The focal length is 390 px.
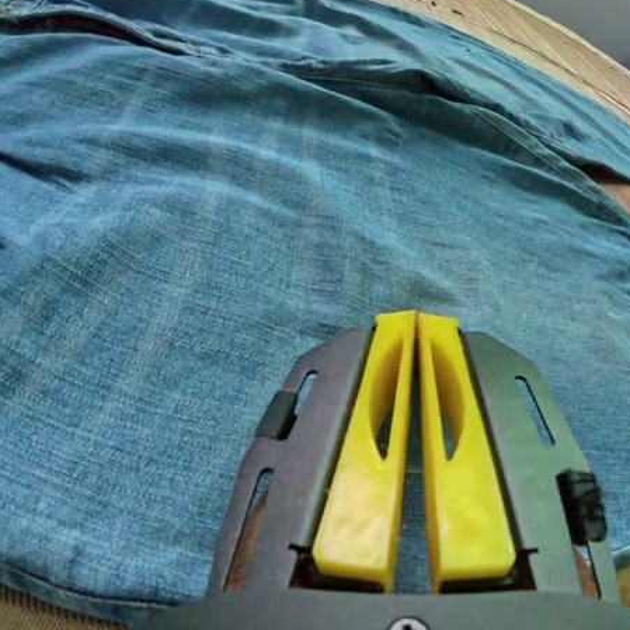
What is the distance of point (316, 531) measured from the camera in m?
0.066

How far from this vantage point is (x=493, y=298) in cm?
19.3

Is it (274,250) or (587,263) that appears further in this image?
(587,263)

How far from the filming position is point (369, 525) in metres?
0.065

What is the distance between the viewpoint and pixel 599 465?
15.5cm

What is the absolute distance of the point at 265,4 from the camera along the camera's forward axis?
332mm

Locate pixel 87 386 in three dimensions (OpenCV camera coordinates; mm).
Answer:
(-77, 22, 122)

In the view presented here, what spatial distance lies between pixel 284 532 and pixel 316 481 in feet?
0.040

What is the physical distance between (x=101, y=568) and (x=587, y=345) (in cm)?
24.9

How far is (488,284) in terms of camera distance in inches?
7.79

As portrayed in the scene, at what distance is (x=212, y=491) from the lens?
11.6cm

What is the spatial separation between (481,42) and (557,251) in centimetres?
44.2

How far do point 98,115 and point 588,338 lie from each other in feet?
0.979

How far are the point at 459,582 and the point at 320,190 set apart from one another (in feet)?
0.613

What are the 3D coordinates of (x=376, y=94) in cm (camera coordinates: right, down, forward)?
(3.8, -16.1, 26.3)

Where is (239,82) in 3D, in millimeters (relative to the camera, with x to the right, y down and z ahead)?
(-54, -145, 228)

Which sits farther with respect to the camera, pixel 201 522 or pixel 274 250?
pixel 274 250

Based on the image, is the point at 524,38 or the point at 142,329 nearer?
the point at 142,329

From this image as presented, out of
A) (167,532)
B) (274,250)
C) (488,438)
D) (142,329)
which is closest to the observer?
(488,438)

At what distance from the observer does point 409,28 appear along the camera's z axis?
421mm

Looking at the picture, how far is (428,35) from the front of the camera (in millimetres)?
424

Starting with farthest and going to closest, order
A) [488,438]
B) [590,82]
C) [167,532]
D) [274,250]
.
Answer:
[590,82]
[274,250]
[167,532]
[488,438]

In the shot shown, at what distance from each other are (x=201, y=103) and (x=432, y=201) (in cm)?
15.0
